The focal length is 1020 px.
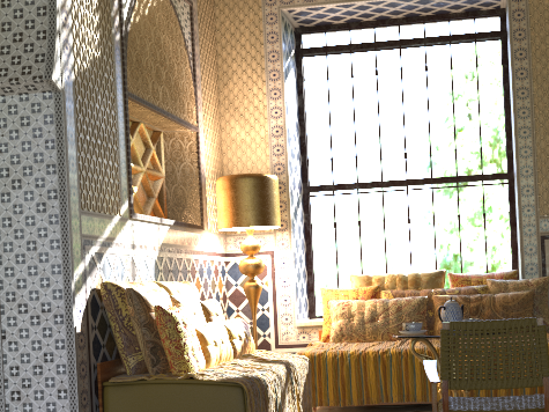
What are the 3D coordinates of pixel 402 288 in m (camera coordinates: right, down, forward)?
(1.55, 1.00, 12.25)

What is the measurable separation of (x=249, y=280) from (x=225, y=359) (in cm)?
257

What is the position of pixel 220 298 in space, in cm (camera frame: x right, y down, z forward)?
(-67, 113, 1260)

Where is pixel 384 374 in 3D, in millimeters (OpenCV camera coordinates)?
(1218, 1864, 11203)

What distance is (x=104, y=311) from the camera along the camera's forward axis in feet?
29.0

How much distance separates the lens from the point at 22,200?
8.27m

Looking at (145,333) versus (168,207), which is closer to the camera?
(145,333)

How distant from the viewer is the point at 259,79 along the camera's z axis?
13.1 m

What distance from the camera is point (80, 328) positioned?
27.2 ft

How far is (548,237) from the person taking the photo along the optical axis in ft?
40.2

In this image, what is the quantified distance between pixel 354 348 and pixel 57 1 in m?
5.21

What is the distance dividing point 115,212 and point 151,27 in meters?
2.36

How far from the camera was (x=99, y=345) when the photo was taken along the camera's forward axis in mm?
8687

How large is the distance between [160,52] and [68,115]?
2.69 metres

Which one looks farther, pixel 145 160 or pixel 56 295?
pixel 145 160

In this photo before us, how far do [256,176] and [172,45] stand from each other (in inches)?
68.7

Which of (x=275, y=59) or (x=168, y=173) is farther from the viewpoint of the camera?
(x=275, y=59)

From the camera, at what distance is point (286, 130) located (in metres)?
13.0

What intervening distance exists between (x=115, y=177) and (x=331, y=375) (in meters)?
3.58

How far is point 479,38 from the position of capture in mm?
13548

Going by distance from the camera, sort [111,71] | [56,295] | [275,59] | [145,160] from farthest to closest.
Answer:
1. [275,59]
2. [145,160]
3. [111,71]
4. [56,295]

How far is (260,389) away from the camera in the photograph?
8533 mm

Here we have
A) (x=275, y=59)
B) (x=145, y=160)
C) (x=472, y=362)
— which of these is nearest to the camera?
(x=472, y=362)
